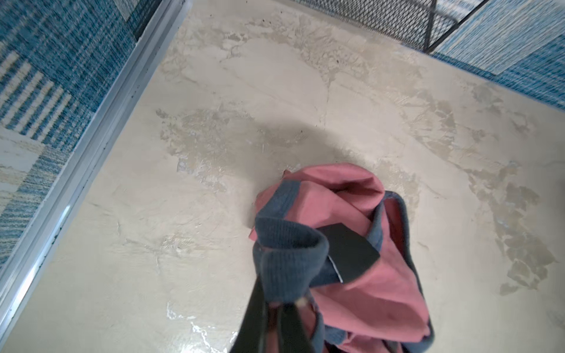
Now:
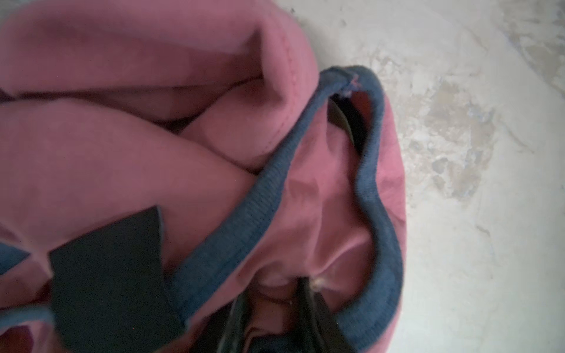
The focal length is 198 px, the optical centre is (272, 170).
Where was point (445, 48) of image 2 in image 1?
[380, 144]
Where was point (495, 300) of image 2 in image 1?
[442, 295]
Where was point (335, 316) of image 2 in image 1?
moved
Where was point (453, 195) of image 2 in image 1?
hidden
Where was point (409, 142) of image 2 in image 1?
hidden
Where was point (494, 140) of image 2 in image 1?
[418, 191]
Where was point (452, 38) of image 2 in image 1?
[383, 139]
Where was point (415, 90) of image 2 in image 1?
[367, 165]
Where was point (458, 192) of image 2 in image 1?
hidden
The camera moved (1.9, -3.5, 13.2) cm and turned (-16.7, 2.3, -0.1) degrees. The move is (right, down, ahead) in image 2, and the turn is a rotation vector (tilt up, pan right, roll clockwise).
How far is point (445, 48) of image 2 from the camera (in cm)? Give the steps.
Same point in image 1: (380, 144)
Lens distortion: small, but non-square pixels can throw off triangulation
Depth ≈ 15.7 cm
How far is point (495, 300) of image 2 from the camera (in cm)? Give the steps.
Same point in image 1: (442, 295)
Lens distortion: small, but non-square pixels can throw off triangulation
Depth ≈ 17.7 cm
